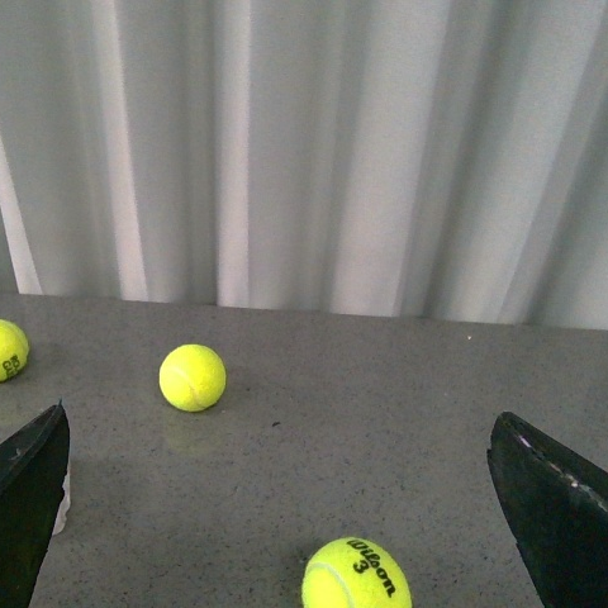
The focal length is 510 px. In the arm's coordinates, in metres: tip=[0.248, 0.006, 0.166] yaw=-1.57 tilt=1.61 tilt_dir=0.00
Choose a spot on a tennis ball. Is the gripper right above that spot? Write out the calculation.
Tennis ball: pixel (351, 573)
Spot straight below the gripper: below the image
Error right in the image ~ 0.059 m
Error up in the image ~ 0.117 m
Image right, in the arm's axes = (cos(yaw), sin(yaw)) = (cos(-1.57), sin(-1.57)) = (0.001, -1.000)
Image up, in the arm's axes = (-sin(yaw), cos(yaw)) = (1.000, 0.001)
Move = error right * image right + error up * image up = 0.059 * (0.001, -1.000) + 0.117 * (1.000, 0.001) = (0.117, -0.059) m
Target = tip + move = (0.248, 0.006) + (0.117, -0.059) = (0.365, -0.053) m
Length of the move = sqrt(0.117**2 + (-0.059)**2) = 0.131 m
Lined up (within 0.02 m)? 0.131 >= 0.02, so no
